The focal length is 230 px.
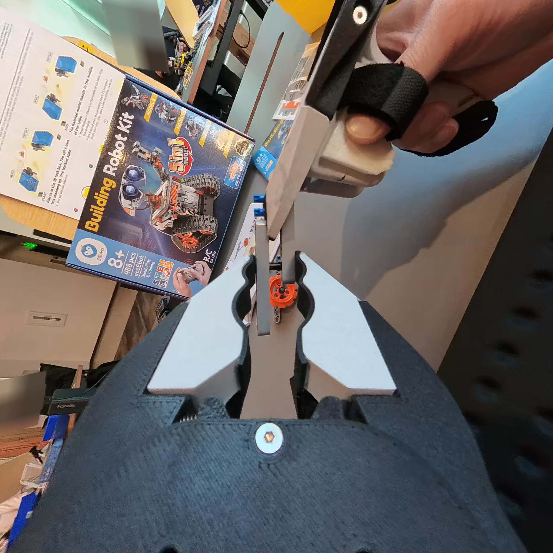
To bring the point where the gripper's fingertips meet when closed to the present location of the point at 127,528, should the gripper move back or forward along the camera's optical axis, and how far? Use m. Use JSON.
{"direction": "back", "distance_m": 0.114}

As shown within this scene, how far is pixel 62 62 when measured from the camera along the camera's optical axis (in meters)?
0.395

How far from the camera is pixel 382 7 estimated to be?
0.099 m

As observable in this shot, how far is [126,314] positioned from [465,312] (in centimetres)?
587.2

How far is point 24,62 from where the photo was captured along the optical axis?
383 millimetres

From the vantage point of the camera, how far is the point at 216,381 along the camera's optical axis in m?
0.067

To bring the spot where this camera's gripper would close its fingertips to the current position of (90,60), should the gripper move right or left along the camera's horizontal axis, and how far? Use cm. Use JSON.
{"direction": "left", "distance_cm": 32.5}

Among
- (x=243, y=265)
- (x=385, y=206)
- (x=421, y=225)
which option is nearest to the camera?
(x=243, y=265)

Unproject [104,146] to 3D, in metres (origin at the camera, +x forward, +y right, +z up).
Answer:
(0.371, -0.276, 0.208)

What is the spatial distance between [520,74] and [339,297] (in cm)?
16.1

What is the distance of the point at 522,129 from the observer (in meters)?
0.162

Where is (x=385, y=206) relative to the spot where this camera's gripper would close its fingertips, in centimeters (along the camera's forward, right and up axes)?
(7.3, 10.7, 5.3)

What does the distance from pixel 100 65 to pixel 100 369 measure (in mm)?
2668

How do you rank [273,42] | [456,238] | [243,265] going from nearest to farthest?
[243,265] → [456,238] → [273,42]

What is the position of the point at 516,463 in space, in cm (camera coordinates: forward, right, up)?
(11.4, 11.8, -9.2)

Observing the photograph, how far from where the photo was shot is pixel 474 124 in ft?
0.463

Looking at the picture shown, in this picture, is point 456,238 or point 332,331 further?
point 456,238

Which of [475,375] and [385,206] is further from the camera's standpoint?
[385,206]

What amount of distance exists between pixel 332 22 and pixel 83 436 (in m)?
0.194

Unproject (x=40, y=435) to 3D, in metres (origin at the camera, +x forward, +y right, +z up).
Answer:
(2.515, -2.562, -1.719)

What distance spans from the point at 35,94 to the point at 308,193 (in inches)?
19.57

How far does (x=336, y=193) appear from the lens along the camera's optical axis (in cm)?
15.9

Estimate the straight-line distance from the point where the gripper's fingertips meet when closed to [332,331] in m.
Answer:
0.082

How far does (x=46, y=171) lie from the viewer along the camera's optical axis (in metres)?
0.413

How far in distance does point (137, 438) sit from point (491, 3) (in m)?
0.201

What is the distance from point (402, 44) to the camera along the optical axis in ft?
0.406

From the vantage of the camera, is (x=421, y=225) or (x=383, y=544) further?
(x=421, y=225)
